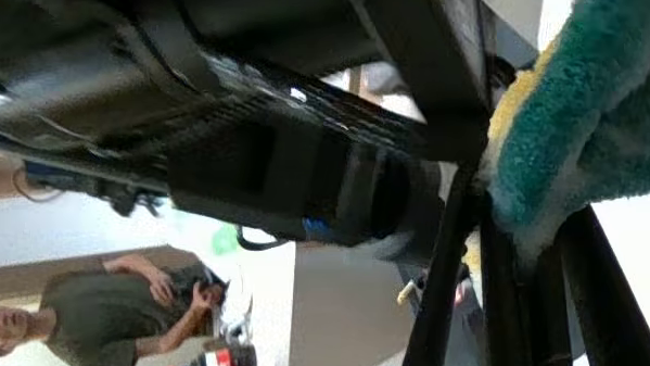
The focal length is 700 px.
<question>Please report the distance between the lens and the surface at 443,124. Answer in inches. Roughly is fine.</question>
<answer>7 inches</answer>
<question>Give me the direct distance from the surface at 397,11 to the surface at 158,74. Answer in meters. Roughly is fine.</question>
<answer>0.07 meters</answer>
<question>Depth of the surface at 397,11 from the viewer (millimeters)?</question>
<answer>156 millimeters</answer>
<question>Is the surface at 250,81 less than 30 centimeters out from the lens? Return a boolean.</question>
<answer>true</answer>
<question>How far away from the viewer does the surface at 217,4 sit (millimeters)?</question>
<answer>179 millimeters</answer>
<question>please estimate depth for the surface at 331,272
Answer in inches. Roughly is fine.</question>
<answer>65 inches</answer>
